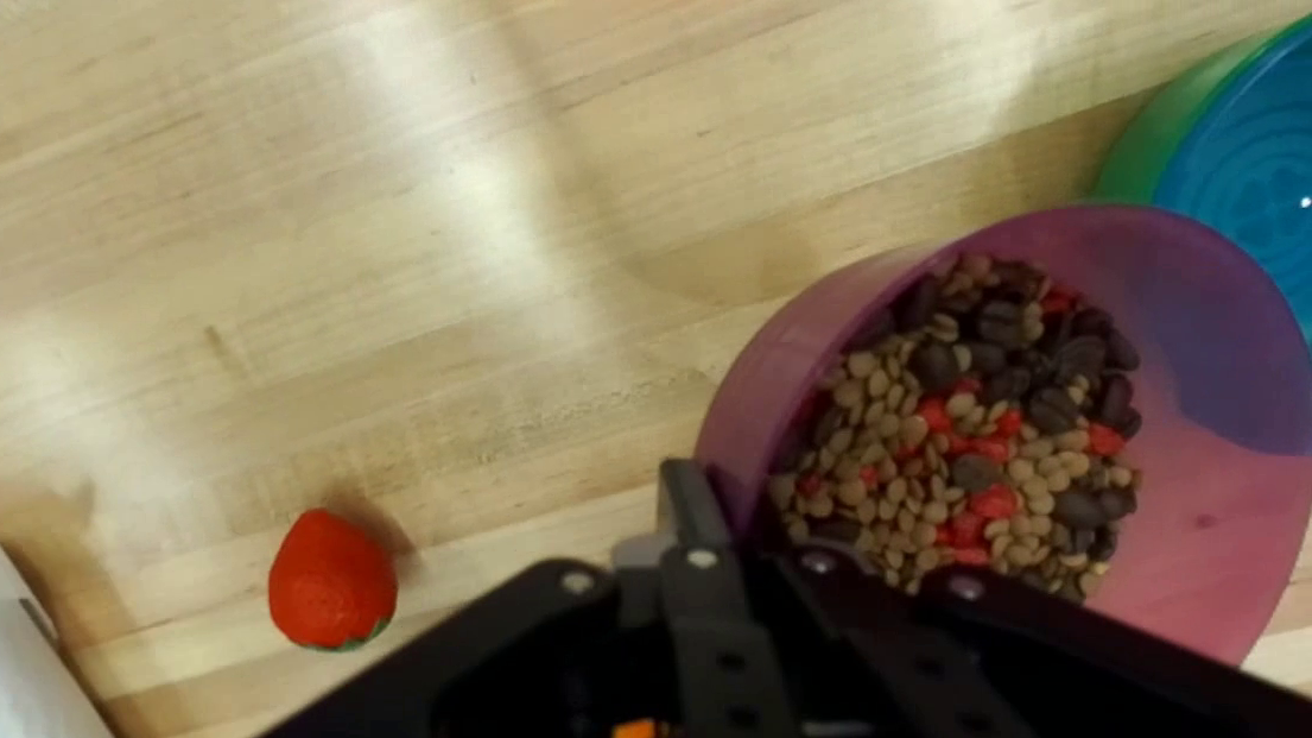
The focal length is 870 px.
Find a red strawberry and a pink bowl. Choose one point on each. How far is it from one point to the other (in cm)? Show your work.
Red strawberry: pixel (333, 581), depth ≈ 29.3 cm
Pink bowl: pixel (1215, 559), depth ≈ 17.8 cm
Gap in the image plane ≈ 21.1 cm
Depth gap = 29.3 - 17.8 = 11.5 cm
Straight-line distance = √(gap in the image plane² + depth gap²) = √(21.1² + 11.5²) = 24.0 cm
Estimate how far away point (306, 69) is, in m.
0.262
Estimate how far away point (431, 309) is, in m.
0.290
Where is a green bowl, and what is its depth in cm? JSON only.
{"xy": [1147, 155], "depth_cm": 22.6}
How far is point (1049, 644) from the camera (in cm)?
10.7
